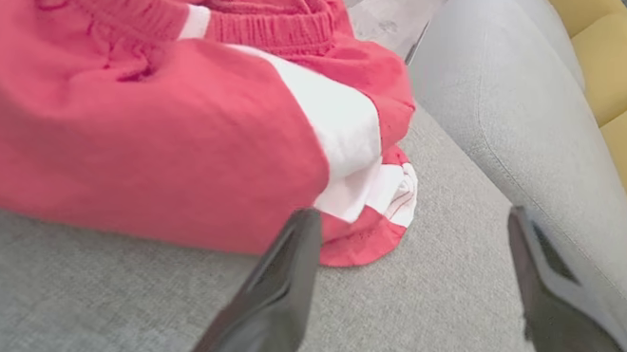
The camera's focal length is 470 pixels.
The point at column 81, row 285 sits 6 in from the camera.
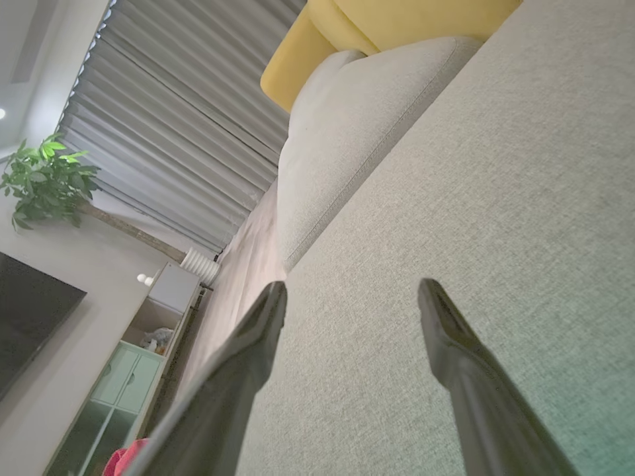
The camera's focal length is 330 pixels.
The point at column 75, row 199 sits 124 in from the camera.
